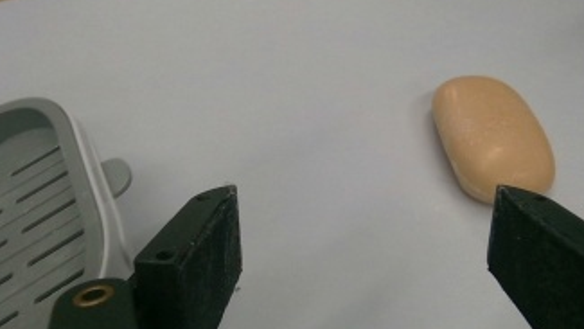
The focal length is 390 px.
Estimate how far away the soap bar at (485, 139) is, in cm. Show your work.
True span ≈ 5.6 cm
Endpoints: (444, 154), (539, 122)
Apparent span = √((539 − 444)² + (154 − 122)²) = 100 px
Depth = focal length × true span / apparent span = 390 × 5.6 / 100 = 21.8 cm
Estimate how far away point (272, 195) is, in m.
0.205
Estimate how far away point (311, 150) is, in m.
0.225
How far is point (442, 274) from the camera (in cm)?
18.2
